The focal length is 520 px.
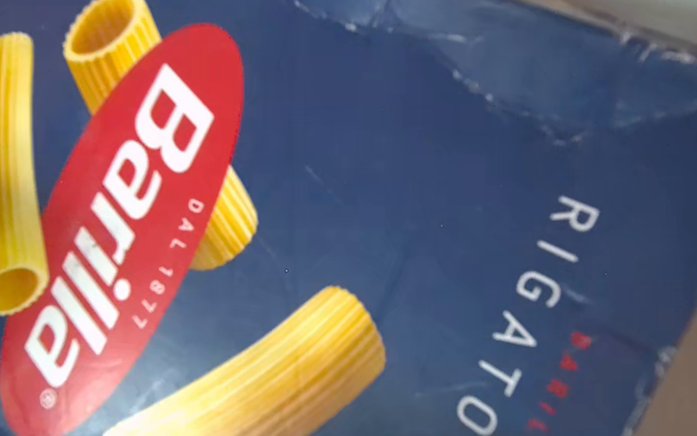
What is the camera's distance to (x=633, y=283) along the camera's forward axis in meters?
0.076

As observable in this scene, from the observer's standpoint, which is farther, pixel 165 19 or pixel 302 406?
pixel 165 19

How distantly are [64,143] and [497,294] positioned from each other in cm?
9.3

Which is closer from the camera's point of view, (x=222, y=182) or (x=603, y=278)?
(x=603, y=278)

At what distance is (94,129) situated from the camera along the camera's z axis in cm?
11.0

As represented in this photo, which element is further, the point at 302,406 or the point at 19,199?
the point at 19,199

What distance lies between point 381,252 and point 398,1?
0.142 feet

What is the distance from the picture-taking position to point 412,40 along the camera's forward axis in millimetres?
94

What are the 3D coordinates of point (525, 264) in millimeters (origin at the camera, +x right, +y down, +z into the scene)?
(27, 7, 82)

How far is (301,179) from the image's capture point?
9.7 centimetres

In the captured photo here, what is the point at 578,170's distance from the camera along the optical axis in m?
0.082

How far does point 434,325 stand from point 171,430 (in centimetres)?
5.2

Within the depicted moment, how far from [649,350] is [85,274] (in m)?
0.101

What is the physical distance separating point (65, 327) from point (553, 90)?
0.332ft

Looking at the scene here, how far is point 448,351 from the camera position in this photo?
0.272 ft

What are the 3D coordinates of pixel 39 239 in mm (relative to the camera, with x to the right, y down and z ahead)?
(-66, 4, 110)

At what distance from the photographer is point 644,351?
0.244 ft

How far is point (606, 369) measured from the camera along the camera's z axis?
0.247 feet

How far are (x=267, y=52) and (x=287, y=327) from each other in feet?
0.163

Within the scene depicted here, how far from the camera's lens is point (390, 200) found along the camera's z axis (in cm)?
9.1

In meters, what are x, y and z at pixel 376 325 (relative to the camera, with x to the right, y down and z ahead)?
(0.004, 0.017, 0.088)
